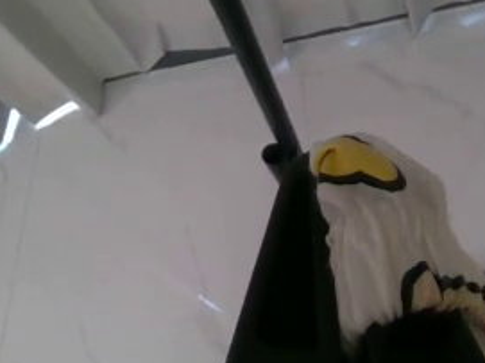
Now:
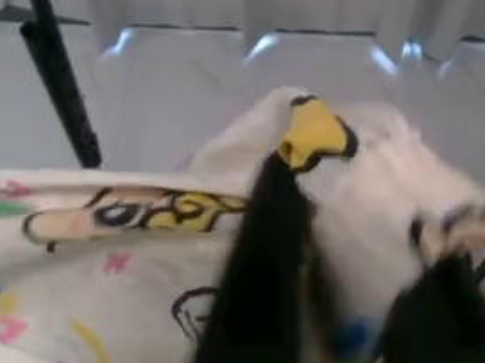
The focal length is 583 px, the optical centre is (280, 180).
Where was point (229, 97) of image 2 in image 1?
[415, 94]
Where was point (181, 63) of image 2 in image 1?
[353, 67]
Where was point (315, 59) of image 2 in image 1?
out of view
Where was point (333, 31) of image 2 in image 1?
out of view
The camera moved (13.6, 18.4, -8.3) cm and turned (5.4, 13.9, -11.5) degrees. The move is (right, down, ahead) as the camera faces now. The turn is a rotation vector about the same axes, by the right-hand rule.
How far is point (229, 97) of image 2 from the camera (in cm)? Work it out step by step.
In image 1: (415, 94)
Lens distortion: small
Without the rotation = (415, 94) rotated by (-5.4, -13.9, 11.5) degrees = (280, 165)
Shift in y = 165 - 97 = 68 px
Pixels from centre = 165 - 180 = -15 px
Depth = (focal length * move down - pixels from centre * move ahead) / shift = (583 * 18.4 - (-15) * (-8.3)) / 68 = (10727.2 - 124.5) / 68 = 10602.7 / 68 = 155.9 cm
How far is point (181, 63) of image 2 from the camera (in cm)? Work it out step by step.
In image 1: (353, 67)
Lens distortion: small
Without the rotation = (353, 67) rotated by (-5.4, -13.9, 11.5) degrees = (227, 126)
Shift in y = 126 - 63 = 63 px
Pixels from centre = 126 - 180 = -54 px
Depth = (focal length * move down - pixels from centre * move ahead) / shift = (583 * 18.4 - (-54) * (-8.3)) / 63 = (10727.2 - 448.2) / 63 = 10279 / 63 = 163.2 cm
